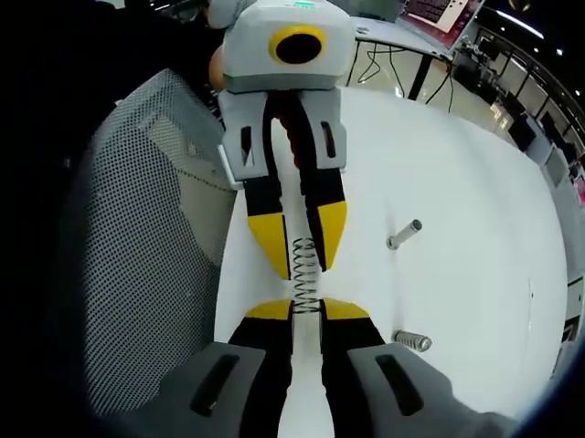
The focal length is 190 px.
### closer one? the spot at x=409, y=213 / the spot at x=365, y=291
the spot at x=365, y=291

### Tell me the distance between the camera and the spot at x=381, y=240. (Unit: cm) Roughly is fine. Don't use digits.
twenty-one centimetres

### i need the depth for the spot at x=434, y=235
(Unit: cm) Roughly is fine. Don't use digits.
twenty-one centimetres

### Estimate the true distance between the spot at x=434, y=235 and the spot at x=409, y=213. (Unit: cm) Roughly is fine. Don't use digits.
five centimetres

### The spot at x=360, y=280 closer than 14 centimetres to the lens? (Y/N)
N

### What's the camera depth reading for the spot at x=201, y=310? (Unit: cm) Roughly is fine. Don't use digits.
twenty centimetres

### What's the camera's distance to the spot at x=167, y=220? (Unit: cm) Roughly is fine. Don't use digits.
seventeen centimetres

